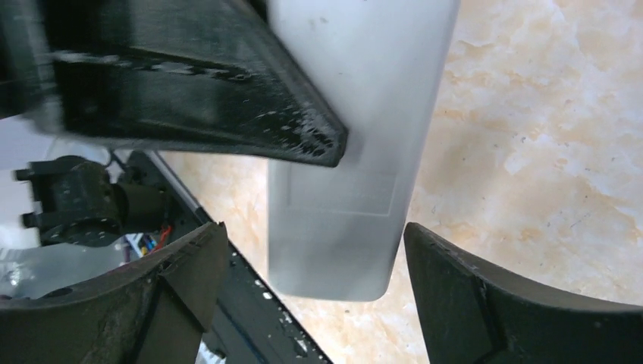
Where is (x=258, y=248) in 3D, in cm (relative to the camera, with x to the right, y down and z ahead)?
(-7.0, 7.2, 36.8)

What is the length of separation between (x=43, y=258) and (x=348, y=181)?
27.66 inches

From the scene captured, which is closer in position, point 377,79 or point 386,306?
point 377,79

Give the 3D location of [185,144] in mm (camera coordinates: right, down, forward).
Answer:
(-40, -12, 97)

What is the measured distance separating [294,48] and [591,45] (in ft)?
0.843

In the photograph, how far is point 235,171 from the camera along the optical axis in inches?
15.34

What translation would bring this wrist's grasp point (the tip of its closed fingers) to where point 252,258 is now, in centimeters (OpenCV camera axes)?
(-7.4, 6.4, 22.2)

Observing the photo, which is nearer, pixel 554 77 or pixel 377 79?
pixel 377 79

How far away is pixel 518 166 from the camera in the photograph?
25.4 cm

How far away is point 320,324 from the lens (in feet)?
1.075

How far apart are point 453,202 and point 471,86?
3.87 inches

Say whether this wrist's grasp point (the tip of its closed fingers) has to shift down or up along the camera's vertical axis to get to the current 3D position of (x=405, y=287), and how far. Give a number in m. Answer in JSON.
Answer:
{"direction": "down", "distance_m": 0.071}

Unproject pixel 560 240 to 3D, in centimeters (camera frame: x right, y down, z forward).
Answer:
(17.6, 4.2, 23.9)

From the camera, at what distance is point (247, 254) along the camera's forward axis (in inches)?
14.75

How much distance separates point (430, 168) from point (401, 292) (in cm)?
11.3

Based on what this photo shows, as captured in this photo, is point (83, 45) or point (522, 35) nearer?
point (83, 45)

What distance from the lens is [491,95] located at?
0.871 feet

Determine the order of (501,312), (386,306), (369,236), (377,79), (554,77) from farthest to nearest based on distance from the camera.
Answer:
(386,306)
(554,77)
(369,236)
(377,79)
(501,312)

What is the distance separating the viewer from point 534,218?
9.75 inches

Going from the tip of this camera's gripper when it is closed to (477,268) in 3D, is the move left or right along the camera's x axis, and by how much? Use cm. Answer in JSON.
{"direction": "right", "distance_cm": 4.8}

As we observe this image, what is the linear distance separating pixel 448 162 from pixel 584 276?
0.411 feet

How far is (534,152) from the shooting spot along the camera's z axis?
25.0cm

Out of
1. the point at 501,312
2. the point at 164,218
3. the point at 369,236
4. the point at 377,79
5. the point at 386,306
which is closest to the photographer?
the point at 501,312

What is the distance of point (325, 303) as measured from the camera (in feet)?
1.069

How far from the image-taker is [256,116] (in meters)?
0.095

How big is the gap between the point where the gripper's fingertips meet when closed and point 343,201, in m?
0.036

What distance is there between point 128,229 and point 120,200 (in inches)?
1.43
